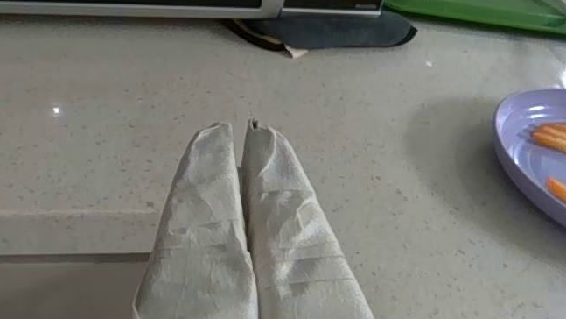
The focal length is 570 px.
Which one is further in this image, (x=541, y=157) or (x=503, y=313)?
(x=541, y=157)

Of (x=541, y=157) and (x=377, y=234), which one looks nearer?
(x=377, y=234)

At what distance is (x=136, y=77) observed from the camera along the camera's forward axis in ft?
1.499

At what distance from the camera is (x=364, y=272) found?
35.3 centimetres

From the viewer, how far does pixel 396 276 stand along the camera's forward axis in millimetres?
357

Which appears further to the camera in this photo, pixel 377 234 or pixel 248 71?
pixel 248 71

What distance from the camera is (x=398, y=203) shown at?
407 mm

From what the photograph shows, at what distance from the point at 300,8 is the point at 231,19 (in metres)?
0.066

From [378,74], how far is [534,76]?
168mm

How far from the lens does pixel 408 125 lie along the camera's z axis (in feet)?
1.583

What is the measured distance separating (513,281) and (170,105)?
265 mm

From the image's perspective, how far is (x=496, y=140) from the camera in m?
0.456

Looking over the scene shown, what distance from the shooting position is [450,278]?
14.43 inches

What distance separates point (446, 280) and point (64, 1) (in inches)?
14.26

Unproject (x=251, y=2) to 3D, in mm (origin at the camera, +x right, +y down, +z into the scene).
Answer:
(-30, -139, 506)

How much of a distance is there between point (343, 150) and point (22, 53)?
27.5 centimetres

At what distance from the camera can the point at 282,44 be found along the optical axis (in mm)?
531

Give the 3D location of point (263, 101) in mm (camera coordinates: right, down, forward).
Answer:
(-18, -48, 467)

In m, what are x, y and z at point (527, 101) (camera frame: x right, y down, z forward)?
(0.202, -0.049, 0.521)

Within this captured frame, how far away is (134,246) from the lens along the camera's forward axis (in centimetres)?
36.0

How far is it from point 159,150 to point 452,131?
0.794 feet
